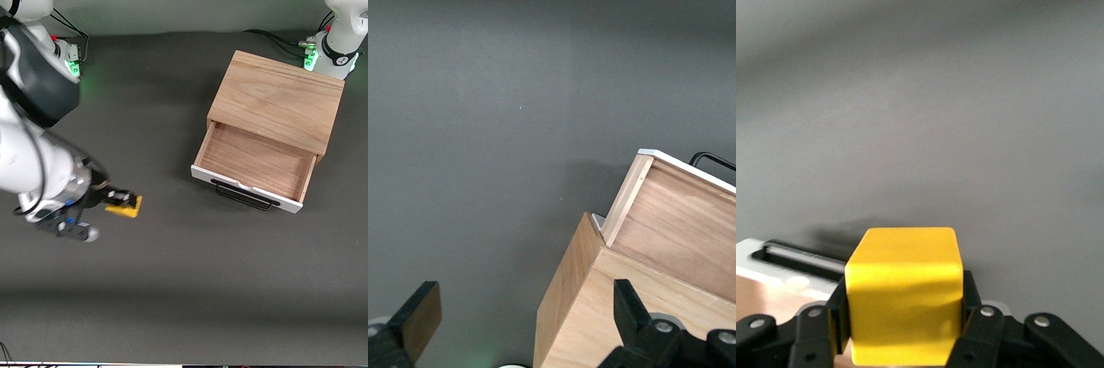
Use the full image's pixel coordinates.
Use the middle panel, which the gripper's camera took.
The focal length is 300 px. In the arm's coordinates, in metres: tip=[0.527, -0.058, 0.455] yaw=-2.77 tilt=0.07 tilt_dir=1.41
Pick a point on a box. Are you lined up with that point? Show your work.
Box: pixel (606, 323)
Going straight down, the gripper lands at: (550, 183)
Offset right in the image ≈ 0.088 m
Offset up in the image ≈ -0.184 m
Image right, in the arm's axes = (cos(yaw), sin(yaw)) = (cos(-2.77), sin(-2.77)) = (-0.932, -0.363)
Image up, in the arm's axes = (-sin(yaw), cos(yaw)) = (0.363, -0.932)
Move = offset right · image right + offset up · image up = 0.088 · (-0.932, -0.363) + (-0.184) · (0.363, -0.932) = (-0.149, 0.140) m
Target = tip + move = (0.527, -0.058) + (-0.149, 0.140) = (0.378, 0.082) m
Length of the move = √((-0.149)² + 0.140²) = 0.204 m
Lined up (within 0.02 m)? 0.204 ≥ 0.02, so no
